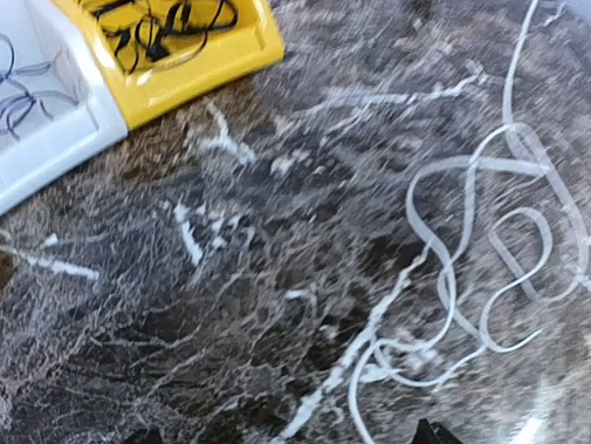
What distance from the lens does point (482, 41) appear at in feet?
1.18

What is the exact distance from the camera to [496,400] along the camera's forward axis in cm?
17.2

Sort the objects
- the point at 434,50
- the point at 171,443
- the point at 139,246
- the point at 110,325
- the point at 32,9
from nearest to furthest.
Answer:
the point at 171,443
the point at 110,325
the point at 139,246
the point at 32,9
the point at 434,50

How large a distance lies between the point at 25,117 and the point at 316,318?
0.815ft

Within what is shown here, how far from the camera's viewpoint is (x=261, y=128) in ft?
0.84

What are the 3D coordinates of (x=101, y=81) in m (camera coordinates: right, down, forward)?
(-0.107, -0.079, 0.196)

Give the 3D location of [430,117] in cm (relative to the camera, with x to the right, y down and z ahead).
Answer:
(9.9, -7.7, 27.9)

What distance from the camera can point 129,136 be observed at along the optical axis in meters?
0.25

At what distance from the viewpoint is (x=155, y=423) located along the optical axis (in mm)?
156

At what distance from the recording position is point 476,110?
291mm

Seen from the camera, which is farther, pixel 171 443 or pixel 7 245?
pixel 7 245

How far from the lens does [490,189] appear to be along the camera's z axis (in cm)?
24.7

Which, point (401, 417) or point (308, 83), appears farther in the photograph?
point (308, 83)

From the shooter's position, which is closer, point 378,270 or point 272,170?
point 378,270

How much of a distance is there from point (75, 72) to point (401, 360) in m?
0.24

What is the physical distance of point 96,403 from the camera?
15.7 cm

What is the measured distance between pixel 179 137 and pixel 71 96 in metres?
0.10

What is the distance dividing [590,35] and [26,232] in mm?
703

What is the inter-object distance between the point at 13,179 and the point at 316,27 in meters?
0.28

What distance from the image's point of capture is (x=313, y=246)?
212 millimetres

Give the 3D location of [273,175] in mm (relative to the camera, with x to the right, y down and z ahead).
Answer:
(-13, -28, 237)

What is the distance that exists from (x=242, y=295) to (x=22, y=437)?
135 mm

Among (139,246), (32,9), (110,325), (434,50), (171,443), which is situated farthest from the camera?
(434,50)
